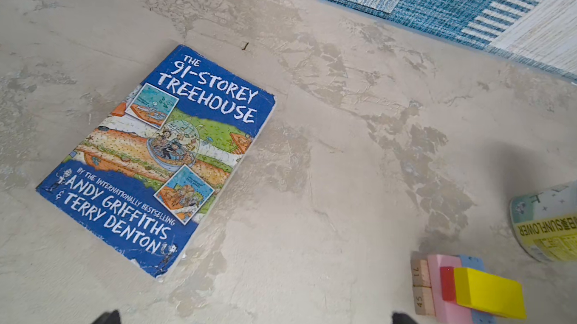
Someone who gets it wrong says the red block @ (446, 285) is on which side of the gripper in the camera view, left or right? Left.
Would cropping away the left half of this picture keep the blue paperback @ (157, 159) in view? No.
In a horizontally flipped copy of this photo, is the blue paperback @ (157, 159) to the right or left of the red block @ (446, 285)? Right.
In a Cartesian frame with y pointing up over the image, would subtracting the y of the red block @ (446, 285) from the y of the blue paperback @ (157, 159) give a positive or negative number? Positive.
